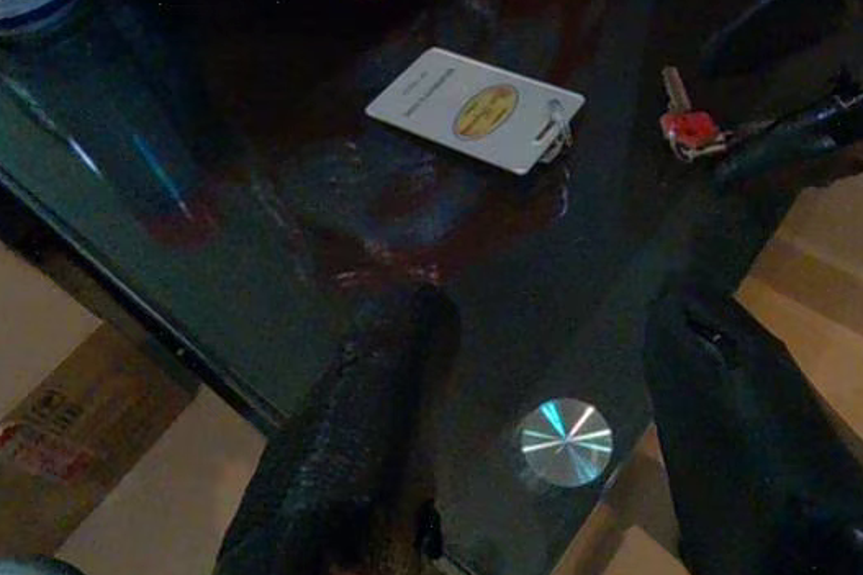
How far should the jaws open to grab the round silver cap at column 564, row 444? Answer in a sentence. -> The round silver cap at column 564, row 444 has a width of 3.1 cm.
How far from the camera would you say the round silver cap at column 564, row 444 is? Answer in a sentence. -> From where the picture was taken, the round silver cap at column 564, row 444 is about 21.6 cm away.
